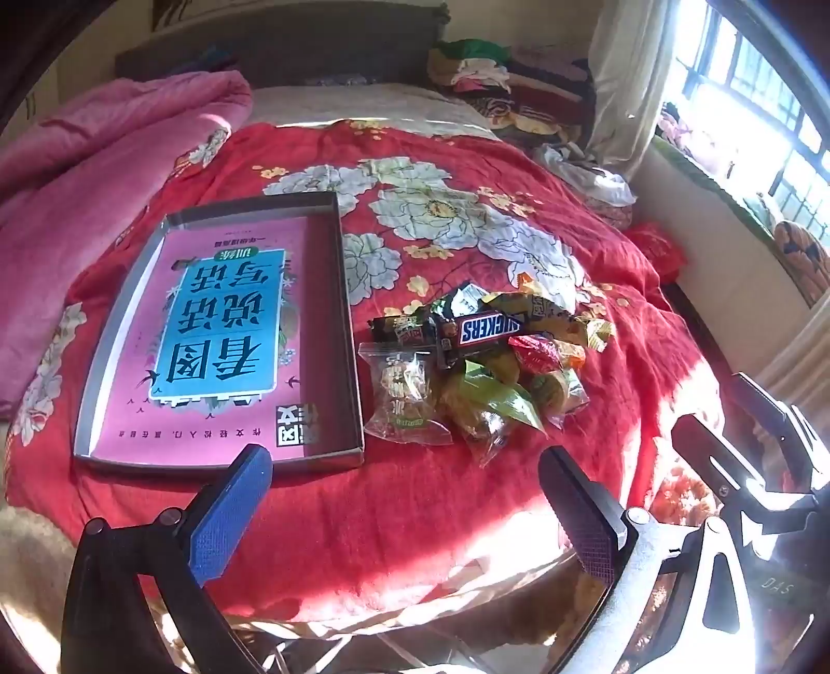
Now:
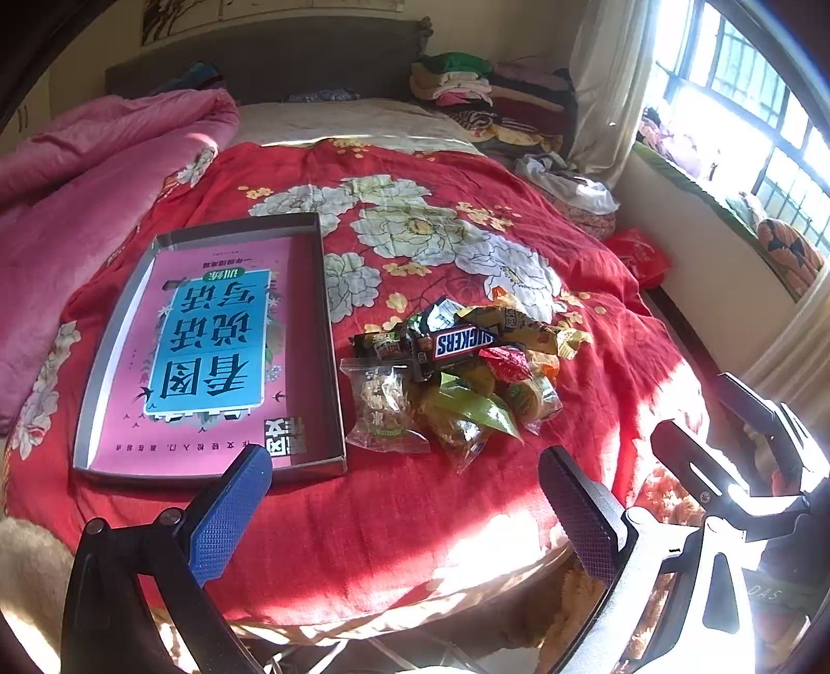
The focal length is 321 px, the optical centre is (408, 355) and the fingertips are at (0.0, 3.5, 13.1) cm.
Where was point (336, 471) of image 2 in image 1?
[352, 462]
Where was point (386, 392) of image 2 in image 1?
[407, 380]
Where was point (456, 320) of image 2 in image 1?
[480, 306]
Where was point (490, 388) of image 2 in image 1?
[514, 378]
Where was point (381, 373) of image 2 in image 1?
[402, 359]
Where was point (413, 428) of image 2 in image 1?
[435, 418]
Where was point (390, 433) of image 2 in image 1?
[411, 423]
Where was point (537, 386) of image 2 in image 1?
[564, 378]
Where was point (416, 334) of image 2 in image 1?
[440, 319]
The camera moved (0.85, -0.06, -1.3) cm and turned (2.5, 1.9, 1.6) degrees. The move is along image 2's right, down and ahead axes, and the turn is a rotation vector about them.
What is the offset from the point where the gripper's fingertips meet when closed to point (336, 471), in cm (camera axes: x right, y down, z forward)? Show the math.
Match in image 1: (352, 462)
Lens distortion: too large to triangulate
Estimated depth ≈ 19.7 cm
Right of the camera ≈ -4.7 cm
Down from the camera ≈ 7.6 cm
From the fingertips = (right, down, depth) - fingertips = (-4.7, 7.6, 19.7) - (0.0, 3.5, 13.1) = (-4.7, 4.1, 6.6) cm
Would closing now pinch that exact spot? no
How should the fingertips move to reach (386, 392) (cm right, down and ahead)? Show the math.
Match in image 1: (407, 380)
Lens distortion: too large to triangulate
Estimated depth ≈ 21.7 cm
Right of the camera = (x - centre x) × depth / focal length = (386 - 408) × 21.7 / 321 = -1.5 cm
Down from the camera = (y - centre y) × depth / focal length = (392 - 355) × 21.7 / 321 = 2.5 cm
From the fingertips = (right, down, depth) - fingertips = (-1.5, 2.5, 21.7) - (0.0, 3.5, 13.1) = (-1.5, -1.0, 8.6) cm
Would closing now pinch that exact spot? no
